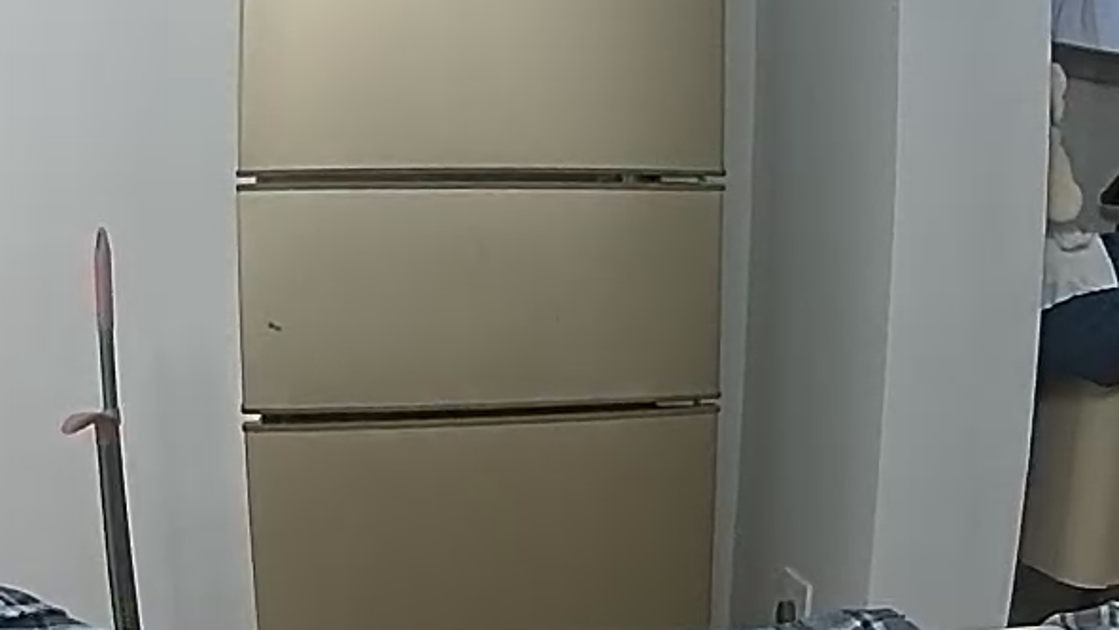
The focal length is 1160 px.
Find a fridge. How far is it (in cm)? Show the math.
Position in the image: (481, 214)
Edge pixels: (242, 74), (721, 74)
Span in the image = 721 - 242 = 479 px
Physical span ≈ 51.2 cm
Distance = focal length × physical span / span in the image = 1160 × 51.2 / 479 = 124.0 cm
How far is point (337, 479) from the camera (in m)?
1.210
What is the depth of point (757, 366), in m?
1.834
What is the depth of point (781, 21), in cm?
171.1
